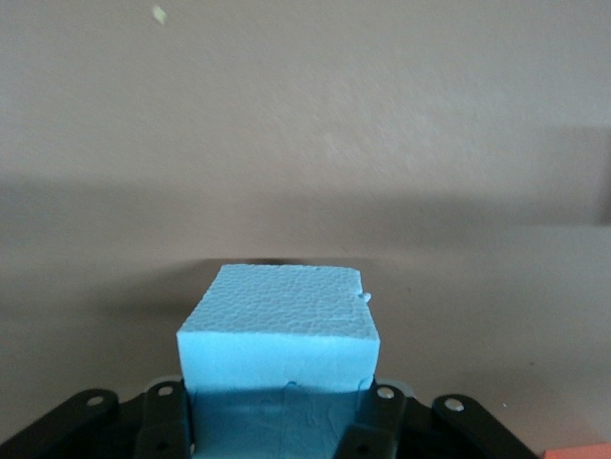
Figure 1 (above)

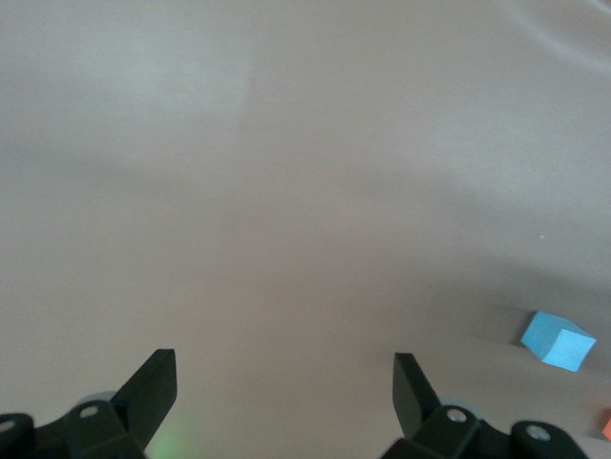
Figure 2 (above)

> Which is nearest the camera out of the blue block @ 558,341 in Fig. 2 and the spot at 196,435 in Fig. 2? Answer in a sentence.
The blue block @ 558,341 in Fig. 2 sits closer.
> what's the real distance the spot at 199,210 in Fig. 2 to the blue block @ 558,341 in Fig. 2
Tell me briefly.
roughly 0.571 metres
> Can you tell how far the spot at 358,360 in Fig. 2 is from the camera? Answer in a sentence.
It's roughly 0.625 metres from the lens.
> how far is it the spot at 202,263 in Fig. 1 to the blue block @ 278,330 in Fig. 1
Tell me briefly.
Just about 0.084 metres.
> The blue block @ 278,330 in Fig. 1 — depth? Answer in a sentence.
The camera is 0.110 metres from the blue block @ 278,330 in Fig. 1.
